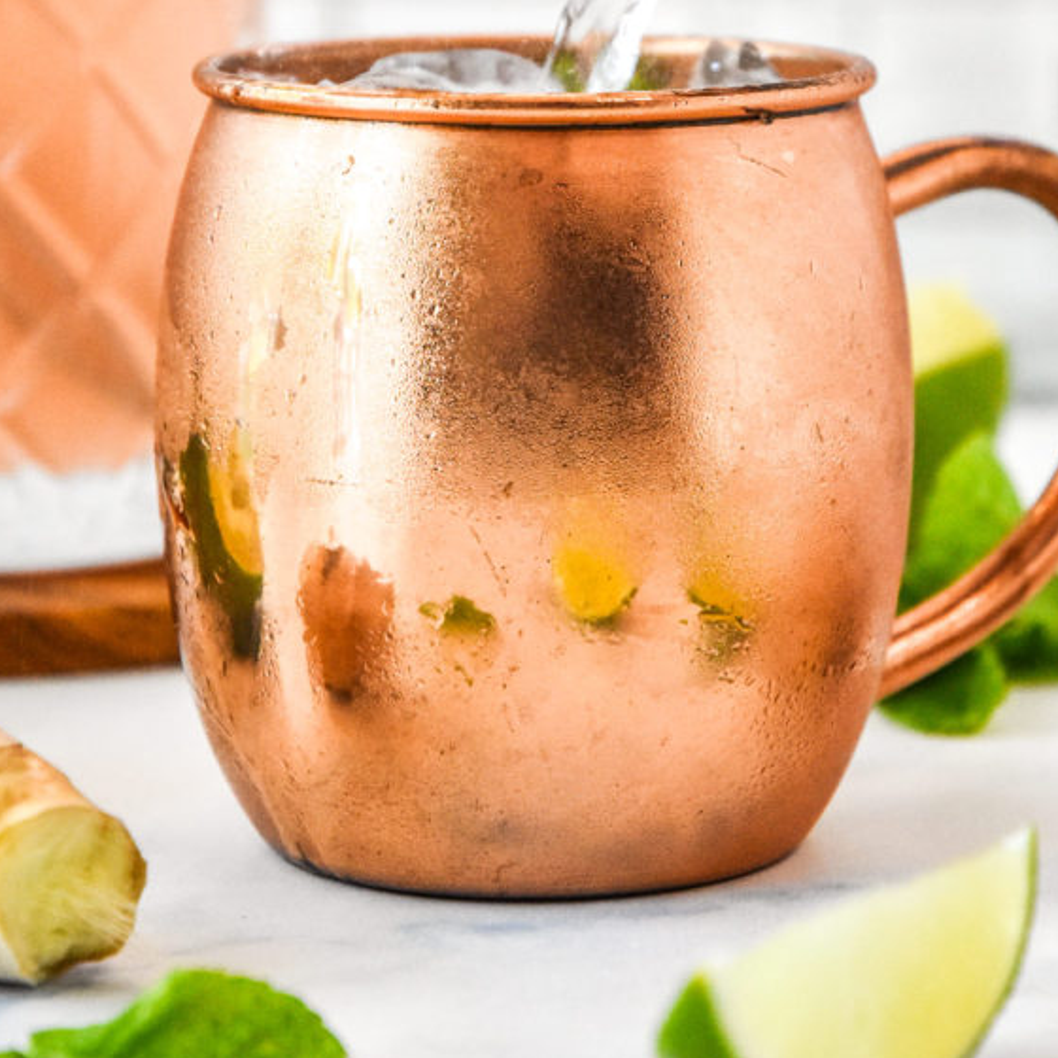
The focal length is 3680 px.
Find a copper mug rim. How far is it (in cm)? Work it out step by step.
Pixel: (641, 104)
Opposite edges: (193, 76), (866, 87)
Size in the image = sqrt((866 - 193)**2 + (87 - 76)**2) = 673 px
Actual size ~ 7.9 cm
Distance = focal length * actual size / size in the image = 3680 * 7.9 / 673 = 43.2 cm
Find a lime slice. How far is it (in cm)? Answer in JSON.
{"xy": [862, 1000], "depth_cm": 37.2}
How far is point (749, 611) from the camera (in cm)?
42.4
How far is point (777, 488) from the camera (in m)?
0.42
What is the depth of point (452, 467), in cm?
41.6
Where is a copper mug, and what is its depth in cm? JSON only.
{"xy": [569, 458], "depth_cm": 41.5}
